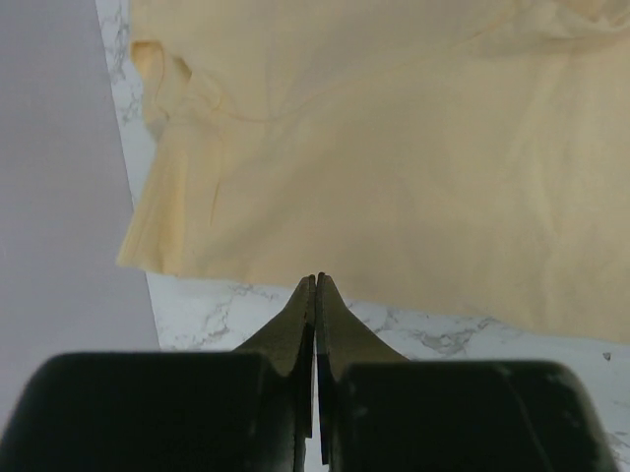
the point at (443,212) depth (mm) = 195
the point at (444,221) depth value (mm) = 196
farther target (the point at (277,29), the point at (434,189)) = point at (277,29)
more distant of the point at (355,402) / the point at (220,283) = point at (220,283)
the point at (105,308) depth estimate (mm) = 326
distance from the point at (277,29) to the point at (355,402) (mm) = 240
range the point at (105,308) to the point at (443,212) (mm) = 287
